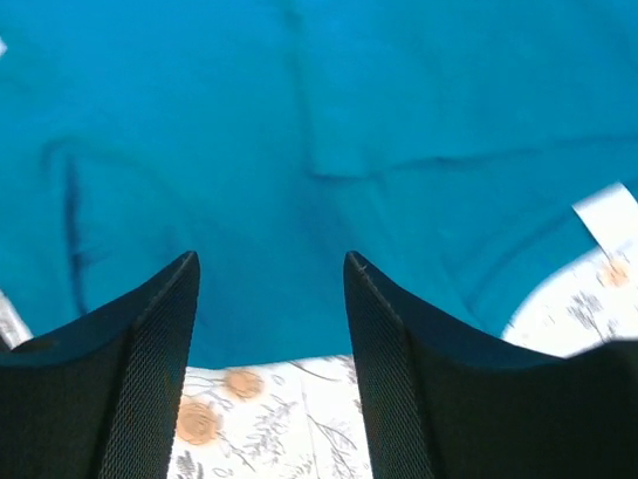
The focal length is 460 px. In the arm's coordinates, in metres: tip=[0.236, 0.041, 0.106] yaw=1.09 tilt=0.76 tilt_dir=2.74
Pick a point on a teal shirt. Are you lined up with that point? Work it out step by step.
Teal shirt: pixel (269, 95)
Where the gripper would land if it went straight down: (286, 219)
Error right in the picture ≈ -0.008 m
Error up in the picture ≈ 0.063 m
Picture right, in the arm's axes = (cos(yaw), sin(yaw)) = (cos(1.09), sin(1.09)) = (0.462, 0.887)
Picture up, in the arm's axes = (-sin(yaw), cos(yaw)) = (-0.887, 0.462)
Move = error right * picture right + error up * picture up = -0.008 * (0.462, 0.887) + 0.063 * (-0.887, 0.462) = (-0.060, 0.022) m
Target = tip + move = (0.236, 0.041) + (-0.060, 0.022) = (0.176, 0.063) m
Length of the move = sqrt((-0.060)^2 + 0.022^2) = 0.064 m
Lined up (within 0.02 m)? 0.064 >= 0.02, so no
